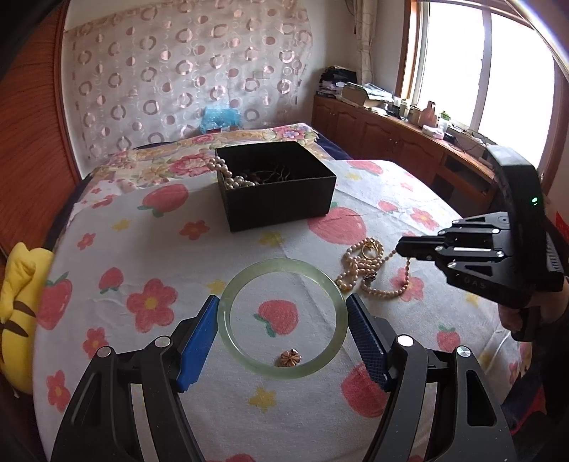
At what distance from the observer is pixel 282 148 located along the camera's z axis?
0.320m

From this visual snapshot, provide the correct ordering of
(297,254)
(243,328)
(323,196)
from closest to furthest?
(243,328), (297,254), (323,196)

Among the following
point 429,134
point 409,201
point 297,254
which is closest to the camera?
point 297,254

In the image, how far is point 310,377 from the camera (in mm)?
140

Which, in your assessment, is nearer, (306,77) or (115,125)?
(115,125)

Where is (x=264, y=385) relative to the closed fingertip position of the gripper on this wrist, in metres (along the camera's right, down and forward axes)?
(-0.014, 0.070, 0.004)

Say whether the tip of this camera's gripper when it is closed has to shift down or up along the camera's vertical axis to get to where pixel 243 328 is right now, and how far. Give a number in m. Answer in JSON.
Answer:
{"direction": "down", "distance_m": 0.036}

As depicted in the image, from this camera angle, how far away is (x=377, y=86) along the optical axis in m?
1.594

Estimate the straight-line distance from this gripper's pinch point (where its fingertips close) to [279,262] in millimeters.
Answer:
22

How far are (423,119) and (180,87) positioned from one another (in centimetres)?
200.6

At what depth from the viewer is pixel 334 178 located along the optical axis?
0.241 meters

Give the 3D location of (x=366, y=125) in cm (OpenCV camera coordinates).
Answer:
(65.5, -92.9, 148.1)

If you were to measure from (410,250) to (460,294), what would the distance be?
10.5cm

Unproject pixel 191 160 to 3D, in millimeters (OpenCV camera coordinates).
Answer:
(-485, -422, 1013)

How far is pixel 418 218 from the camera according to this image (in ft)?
0.983

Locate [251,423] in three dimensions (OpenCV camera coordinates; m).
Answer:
(-0.023, 0.126, 0.111)

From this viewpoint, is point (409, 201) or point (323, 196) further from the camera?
point (409, 201)

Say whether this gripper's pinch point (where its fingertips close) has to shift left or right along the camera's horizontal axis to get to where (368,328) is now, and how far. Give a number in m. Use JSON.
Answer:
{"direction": "right", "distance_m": 0.034}

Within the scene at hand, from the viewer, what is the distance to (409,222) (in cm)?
28.8

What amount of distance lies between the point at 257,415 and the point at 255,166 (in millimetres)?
314

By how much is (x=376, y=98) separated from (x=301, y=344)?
1.870 meters

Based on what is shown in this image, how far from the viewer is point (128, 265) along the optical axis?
0.648ft

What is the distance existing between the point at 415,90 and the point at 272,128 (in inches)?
56.31

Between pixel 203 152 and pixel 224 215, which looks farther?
pixel 203 152

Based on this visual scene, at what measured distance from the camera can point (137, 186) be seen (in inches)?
32.06

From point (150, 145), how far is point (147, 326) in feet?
4.594

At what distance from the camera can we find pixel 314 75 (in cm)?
175.1
